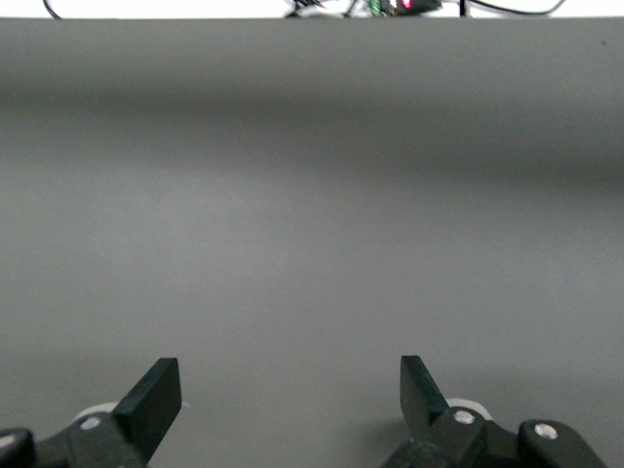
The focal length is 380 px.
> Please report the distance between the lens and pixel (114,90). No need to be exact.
About 19 inches
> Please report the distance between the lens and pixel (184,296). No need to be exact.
About 17 inches
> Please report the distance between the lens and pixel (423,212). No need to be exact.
About 17 inches
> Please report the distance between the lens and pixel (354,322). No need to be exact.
About 17 inches
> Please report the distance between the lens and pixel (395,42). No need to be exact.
About 18 inches
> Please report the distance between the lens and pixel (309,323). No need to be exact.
About 17 inches
